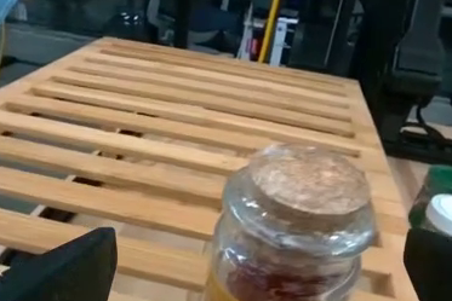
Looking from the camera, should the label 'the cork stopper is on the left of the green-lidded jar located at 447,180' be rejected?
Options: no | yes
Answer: no
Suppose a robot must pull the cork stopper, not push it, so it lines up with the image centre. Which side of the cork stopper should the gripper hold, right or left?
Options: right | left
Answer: left
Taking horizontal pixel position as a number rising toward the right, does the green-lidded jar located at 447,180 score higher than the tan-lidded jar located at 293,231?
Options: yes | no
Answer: yes
